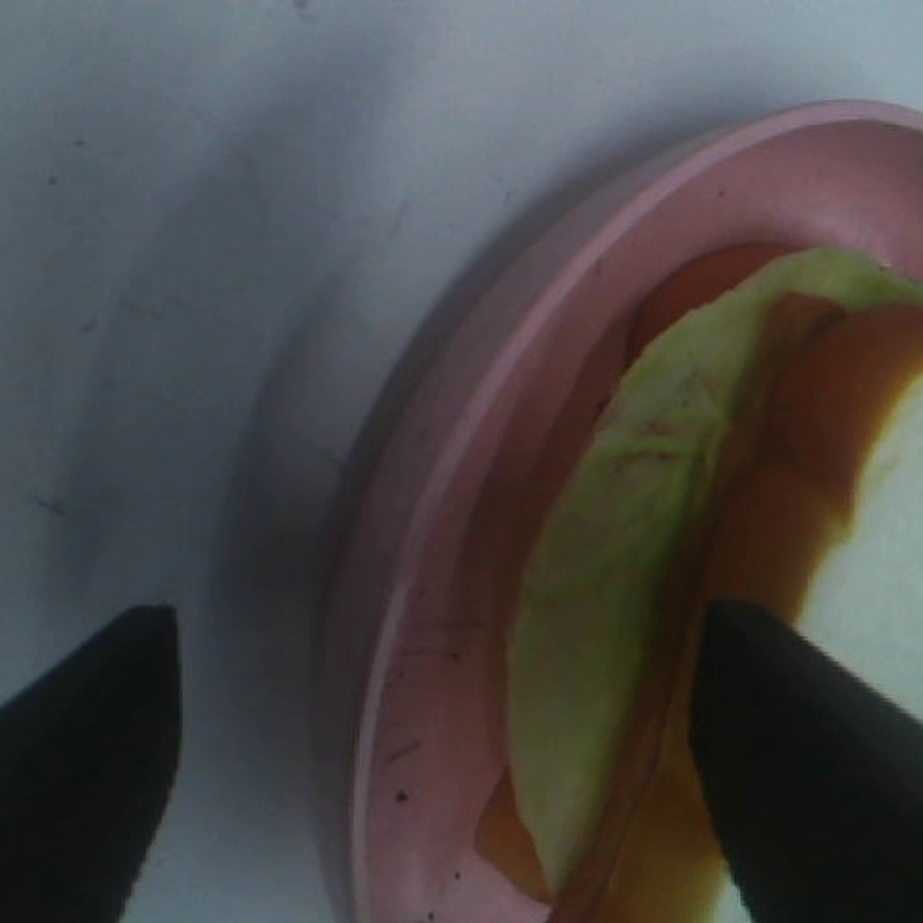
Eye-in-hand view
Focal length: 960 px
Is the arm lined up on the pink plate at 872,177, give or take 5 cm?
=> Nope.
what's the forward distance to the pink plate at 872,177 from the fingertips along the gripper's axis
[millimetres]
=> 88 mm more.
